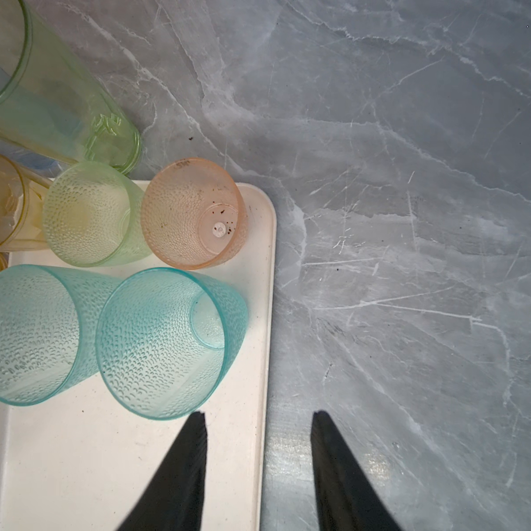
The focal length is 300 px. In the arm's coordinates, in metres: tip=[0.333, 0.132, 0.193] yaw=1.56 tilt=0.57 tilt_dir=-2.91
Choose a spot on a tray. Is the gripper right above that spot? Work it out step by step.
Tray: pixel (75, 454)
Where the gripper would land: (291, 333)
Offset right in the image ≈ -0.211 m
Offset up in the image ≈ -0.112 m
Image right, in the arm's axes = (cos(yaw), sin(yaw)) = (cos(1.56), sin(1.56)) = (0.011, 1.000)
Image up, in the arm's axes = (-sin(yaw), cos(yaw)) = (-1.000, 0.011)
Move = offset right × image right + offset up × image up = -0.211 × (0.011, 1.000) + (-0.112) × (-1.000, 0.011) = (0.110, -0.212) m
Goal = tip + move = (0.333, 0.132) + (0.110, -0.212) = (0.443, -0.080) m
Length of the move = √(0.110² + (-0.212)²) = 0.239 m
Lined up (within 0.02 m)? 0.239 ≥ 0.02, so no
